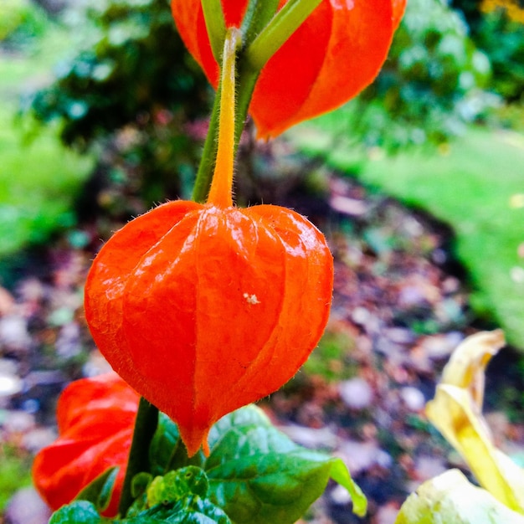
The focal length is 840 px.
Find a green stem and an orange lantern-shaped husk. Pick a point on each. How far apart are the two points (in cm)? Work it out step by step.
Green stem: at (139, 450), depth ≈ 21.5 cm
Orange lantern-shaped husk: at (208, 306), depth ≈ 15.8 cm
Gap in the image plane ≈ 4.5 cm
Depth gap = 21.5 − 15.8 = 5.7 cm
Straight-line distance = √(gap in the image plane² + depth gap²) = √(4.5² + 5.7²) = 7.3 cm
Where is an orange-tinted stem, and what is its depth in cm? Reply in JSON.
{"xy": [226, 125], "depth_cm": 17.3}
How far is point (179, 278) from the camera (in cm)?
15.9
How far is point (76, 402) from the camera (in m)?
0.249
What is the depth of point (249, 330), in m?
0.161
